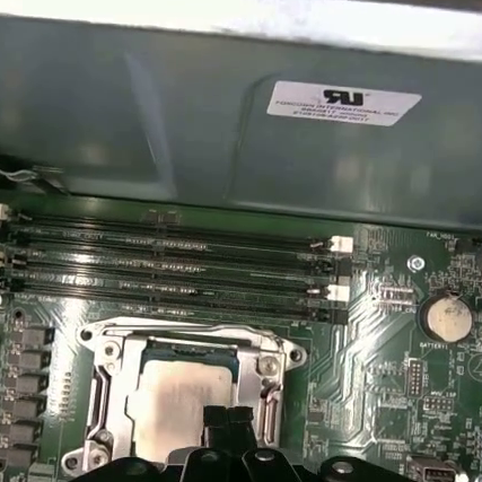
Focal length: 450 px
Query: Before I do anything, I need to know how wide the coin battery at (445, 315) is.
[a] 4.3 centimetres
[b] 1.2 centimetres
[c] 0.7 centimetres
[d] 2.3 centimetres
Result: d
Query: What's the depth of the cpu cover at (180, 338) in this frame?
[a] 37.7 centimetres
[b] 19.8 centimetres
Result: b
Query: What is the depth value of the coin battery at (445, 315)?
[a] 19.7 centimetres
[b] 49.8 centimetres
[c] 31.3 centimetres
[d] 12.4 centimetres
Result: a
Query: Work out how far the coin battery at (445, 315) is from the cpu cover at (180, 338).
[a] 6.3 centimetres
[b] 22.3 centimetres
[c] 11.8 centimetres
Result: c
